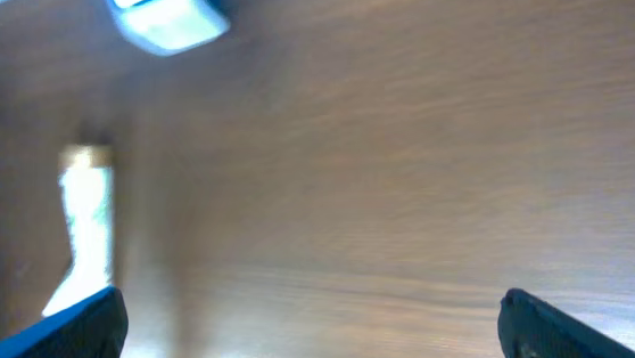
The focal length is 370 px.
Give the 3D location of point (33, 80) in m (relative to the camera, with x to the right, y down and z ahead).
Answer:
(-0.395, -0.137, 0.497)

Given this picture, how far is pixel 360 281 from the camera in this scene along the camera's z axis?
33.9 cm

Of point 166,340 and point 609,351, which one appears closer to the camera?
point 609,351

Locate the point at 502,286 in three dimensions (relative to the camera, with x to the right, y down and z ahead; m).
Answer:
(0.147, 0.085, 0.297)

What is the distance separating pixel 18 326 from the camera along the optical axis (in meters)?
0.530

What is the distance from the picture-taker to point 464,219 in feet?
1.000

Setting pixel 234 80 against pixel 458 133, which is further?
pixel 234 80

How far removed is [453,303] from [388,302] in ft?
0.178

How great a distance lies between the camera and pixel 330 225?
34.7 centimetres

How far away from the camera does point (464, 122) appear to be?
11.88 inches

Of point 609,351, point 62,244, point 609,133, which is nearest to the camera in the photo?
point 609,351

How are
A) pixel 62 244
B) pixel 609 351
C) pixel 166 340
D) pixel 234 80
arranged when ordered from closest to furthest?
1. pixel 609 351
2. pixel 234 80
3. pixel 166 340
4. pixel 62 244

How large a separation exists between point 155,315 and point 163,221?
113 millimetres

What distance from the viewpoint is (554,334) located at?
74mm

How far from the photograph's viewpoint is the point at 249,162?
0.376 m

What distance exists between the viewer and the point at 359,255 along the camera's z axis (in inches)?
13.32

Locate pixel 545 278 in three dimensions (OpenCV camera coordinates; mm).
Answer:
(174, 76, 286)

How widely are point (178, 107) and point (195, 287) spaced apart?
0.201 meters

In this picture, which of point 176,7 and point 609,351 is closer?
point 609,351

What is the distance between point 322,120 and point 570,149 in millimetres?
199

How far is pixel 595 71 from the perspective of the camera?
268 mm

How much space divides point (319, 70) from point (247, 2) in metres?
0.109

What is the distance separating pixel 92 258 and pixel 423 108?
1.314ft
